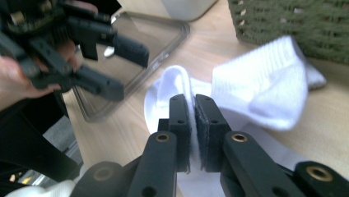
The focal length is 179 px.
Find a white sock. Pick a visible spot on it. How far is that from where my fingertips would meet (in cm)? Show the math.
Where the fingertips would meet: at (188, 108), depth ≈ 11.2 cm
White sock: at (263, 96), depth ≈ 11.3 cm
Ahead = object depth − fingertip depth = 11.3 − 11.2 = 0.1 cm
Right of the fingertips ≈ 4.8 cm
Down from the fingertips ≈ -0.7 cm
Total distance = √(ahead² + right² + down²) = √(0.1² + 4.8² + (-0.7)²) = 4.9 cm
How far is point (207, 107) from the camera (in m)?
0.092
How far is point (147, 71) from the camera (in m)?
0.250
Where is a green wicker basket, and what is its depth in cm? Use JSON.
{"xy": [296, 19], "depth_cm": 13.8}
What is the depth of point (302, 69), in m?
0.120
